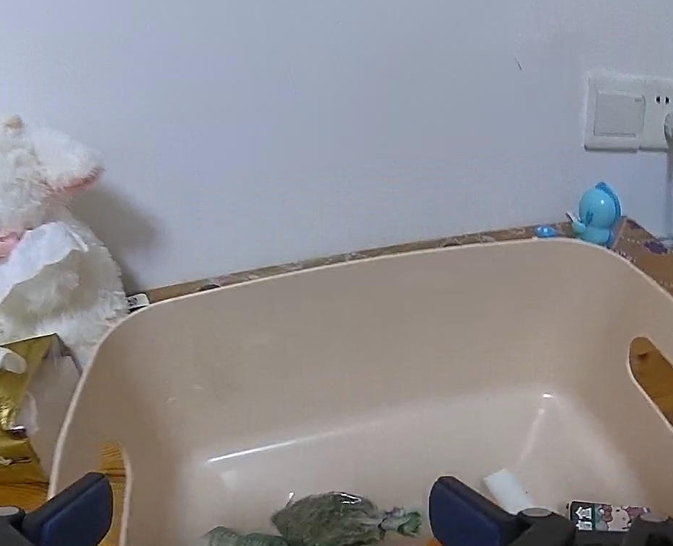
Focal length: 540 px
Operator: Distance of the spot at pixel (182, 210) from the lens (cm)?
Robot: 50.0
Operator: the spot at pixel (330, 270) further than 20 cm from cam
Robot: yep
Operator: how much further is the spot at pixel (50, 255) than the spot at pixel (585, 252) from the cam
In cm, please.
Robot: 5.8
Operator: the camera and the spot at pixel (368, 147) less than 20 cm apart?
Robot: nope
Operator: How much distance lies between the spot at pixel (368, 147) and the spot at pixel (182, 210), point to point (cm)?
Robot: 18.8
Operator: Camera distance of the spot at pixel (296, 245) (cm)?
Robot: 54.7
